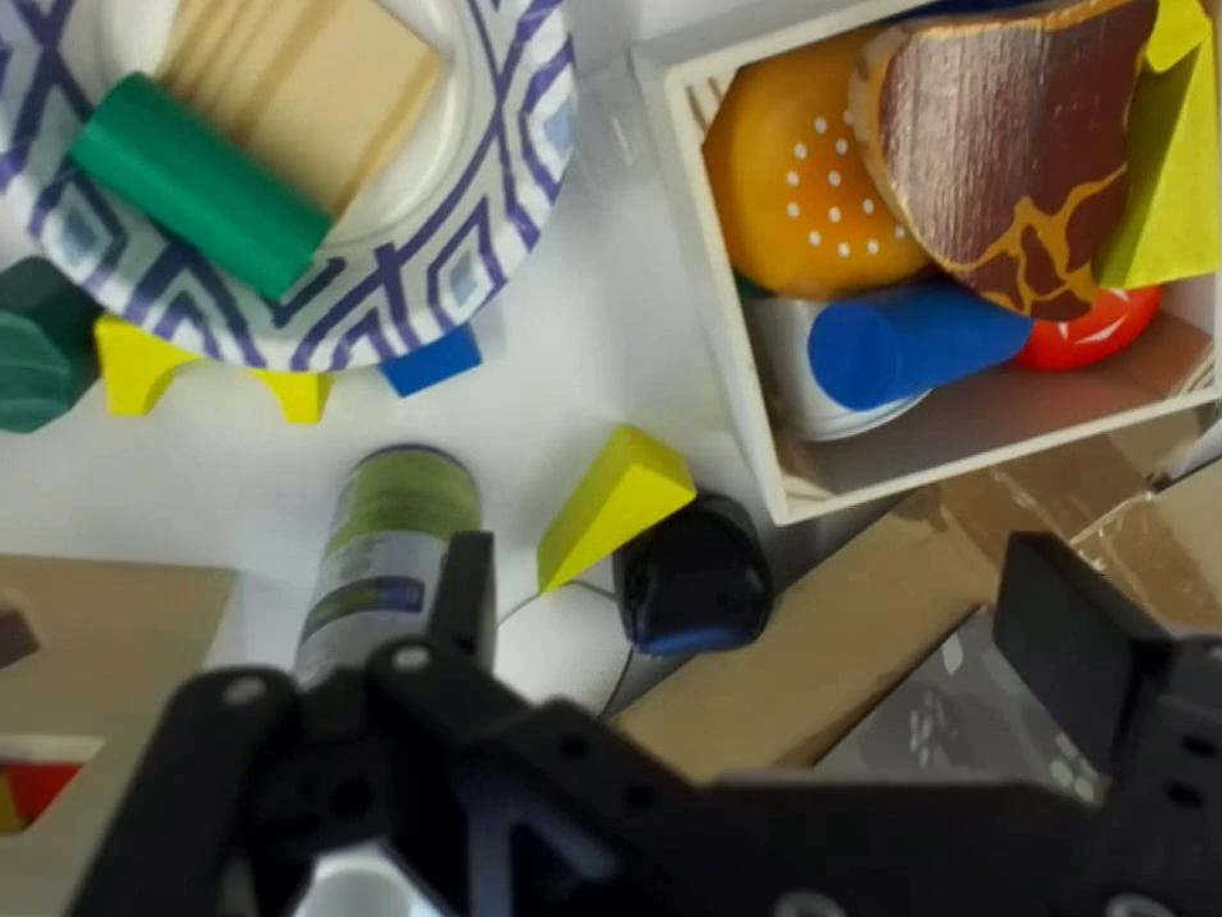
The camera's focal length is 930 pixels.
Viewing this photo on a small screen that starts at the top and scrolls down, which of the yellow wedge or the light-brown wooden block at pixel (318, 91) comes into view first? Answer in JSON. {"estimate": "the light-brown wooden block"}
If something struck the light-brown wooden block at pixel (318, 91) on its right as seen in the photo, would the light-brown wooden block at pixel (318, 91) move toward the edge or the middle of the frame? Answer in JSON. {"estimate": "the edge"}
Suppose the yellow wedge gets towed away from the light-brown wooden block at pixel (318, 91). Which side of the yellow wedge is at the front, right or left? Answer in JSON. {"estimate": "right"}
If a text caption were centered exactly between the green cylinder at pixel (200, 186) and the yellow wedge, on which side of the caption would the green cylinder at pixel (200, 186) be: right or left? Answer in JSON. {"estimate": "left"}
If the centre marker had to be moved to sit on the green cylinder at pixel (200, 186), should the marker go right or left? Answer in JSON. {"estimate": "left"}
